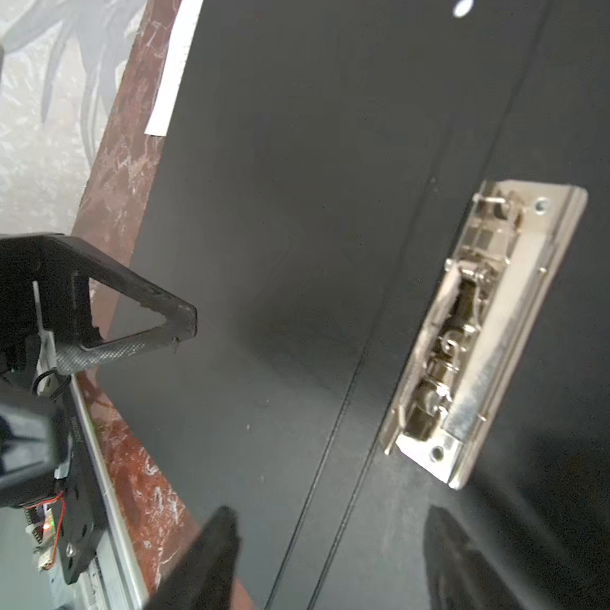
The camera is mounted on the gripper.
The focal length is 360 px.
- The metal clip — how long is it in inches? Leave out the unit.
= 3.9
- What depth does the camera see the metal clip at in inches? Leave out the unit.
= 4.9
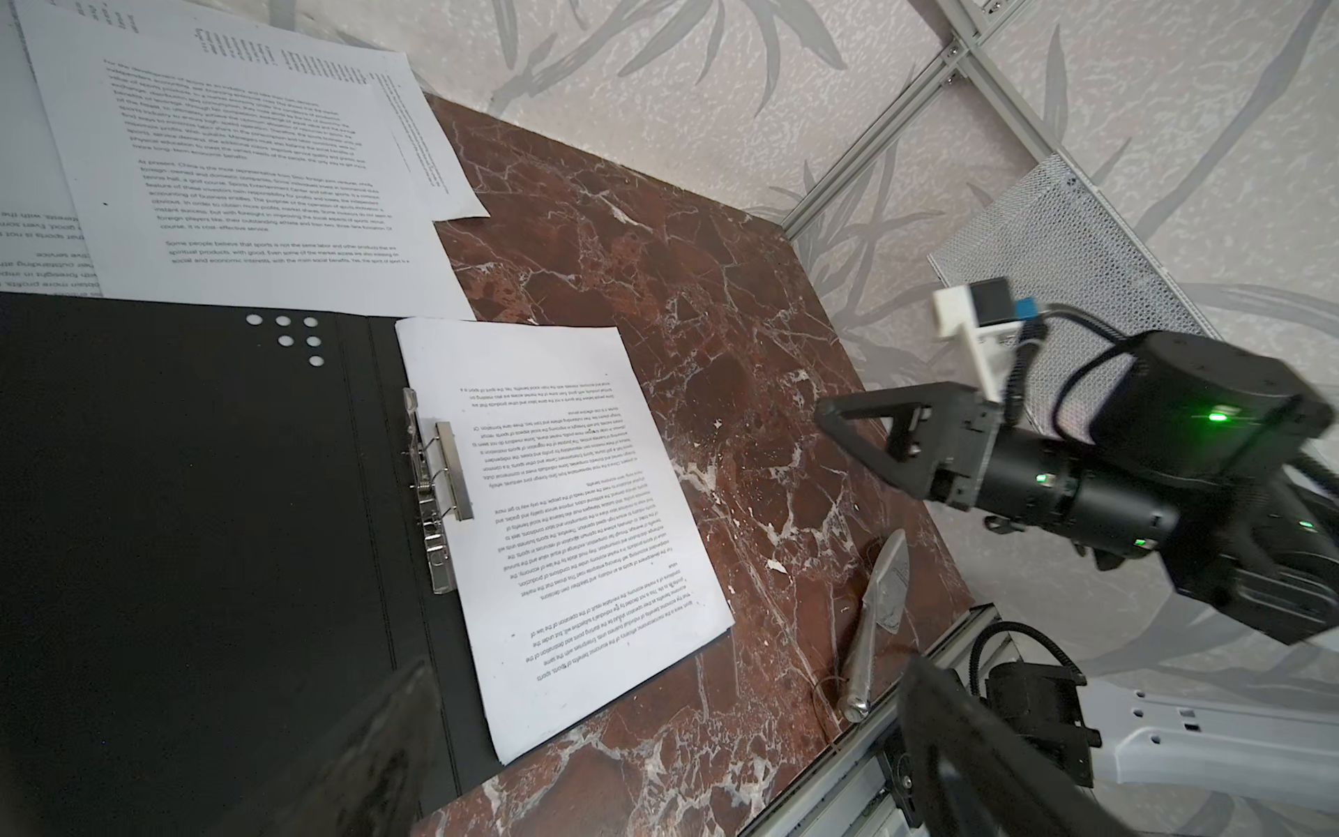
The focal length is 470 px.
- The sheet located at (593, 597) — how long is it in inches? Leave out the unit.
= 11.7
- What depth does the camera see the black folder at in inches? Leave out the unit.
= 9.5
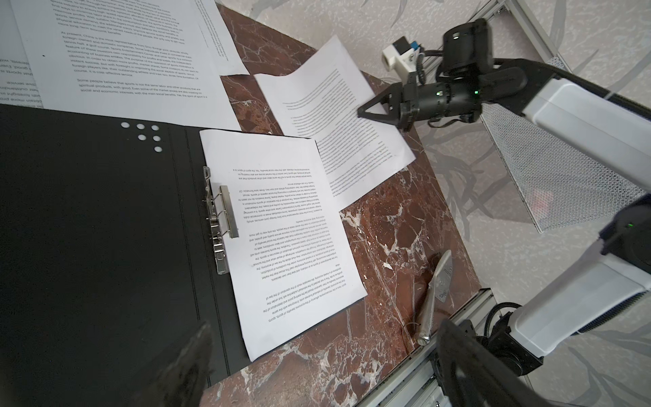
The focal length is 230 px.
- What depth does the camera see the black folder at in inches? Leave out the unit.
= 8.8
